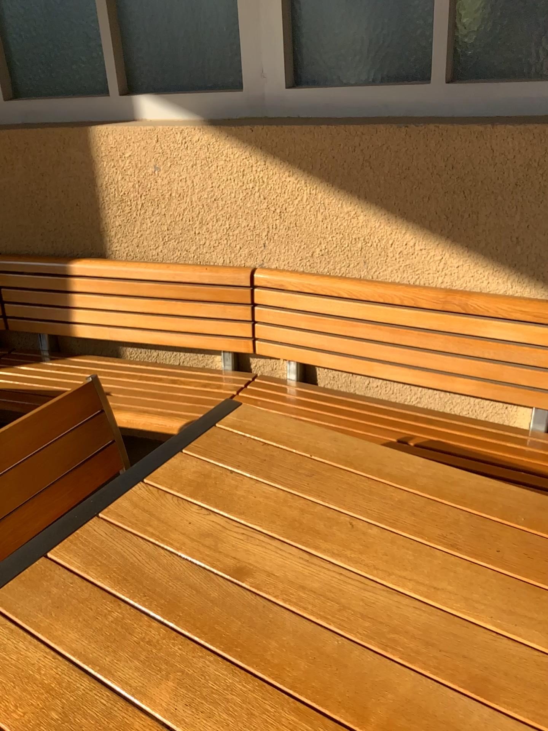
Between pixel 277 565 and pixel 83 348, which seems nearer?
pixel 277 565

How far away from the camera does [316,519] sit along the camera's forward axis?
1057mm

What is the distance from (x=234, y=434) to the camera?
4.27ft

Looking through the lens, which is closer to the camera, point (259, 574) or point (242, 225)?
point (259, 574)

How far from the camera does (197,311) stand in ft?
7.21

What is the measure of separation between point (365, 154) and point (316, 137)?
0.53 ft

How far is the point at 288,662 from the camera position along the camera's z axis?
0.81 meters

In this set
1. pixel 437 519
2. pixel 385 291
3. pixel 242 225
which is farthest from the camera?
pixel 242 225

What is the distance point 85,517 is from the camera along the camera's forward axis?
3.80 ft

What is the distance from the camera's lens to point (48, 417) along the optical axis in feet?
4.09

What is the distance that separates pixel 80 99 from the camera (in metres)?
2.26

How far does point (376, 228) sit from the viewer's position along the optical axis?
188 centimetres

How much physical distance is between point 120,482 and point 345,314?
1011 millimetres

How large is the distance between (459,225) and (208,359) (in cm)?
105

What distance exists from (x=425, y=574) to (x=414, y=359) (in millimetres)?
1036

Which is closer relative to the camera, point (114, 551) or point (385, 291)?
point (114, 551)

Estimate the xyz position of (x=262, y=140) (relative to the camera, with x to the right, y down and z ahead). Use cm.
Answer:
(-4, -70, 191)

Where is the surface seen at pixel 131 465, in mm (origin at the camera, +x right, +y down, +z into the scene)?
(-294, 209, 1249)

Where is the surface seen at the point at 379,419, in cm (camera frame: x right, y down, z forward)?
(32, 18, 190)

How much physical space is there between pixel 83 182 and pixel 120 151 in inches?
7.9

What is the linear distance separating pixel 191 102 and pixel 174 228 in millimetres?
431

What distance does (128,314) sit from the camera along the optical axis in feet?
7.53

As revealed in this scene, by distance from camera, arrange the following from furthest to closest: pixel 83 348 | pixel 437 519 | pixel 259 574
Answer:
pixel 83 348 → pixel 437 519 → pixel 259 574
